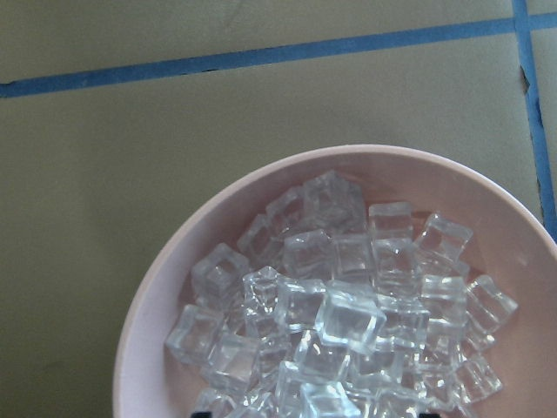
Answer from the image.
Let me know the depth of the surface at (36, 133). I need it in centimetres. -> Roughly 24.8 centimetres.
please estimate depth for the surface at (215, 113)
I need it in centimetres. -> Roughly 25.6 centimetres.
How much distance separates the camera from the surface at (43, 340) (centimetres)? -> Roughly 24.9 centimetres.
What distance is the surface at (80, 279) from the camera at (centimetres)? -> Roughly 25.0 centimetres.
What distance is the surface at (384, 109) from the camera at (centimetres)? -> Roughly 26.5 centimetres.
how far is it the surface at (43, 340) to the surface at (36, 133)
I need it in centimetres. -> Roughly 12.8 centimetres.
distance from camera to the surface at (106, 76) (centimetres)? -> Roughly 25.1 centimetres.
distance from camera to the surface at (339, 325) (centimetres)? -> Roughly 19.6 centimetres.
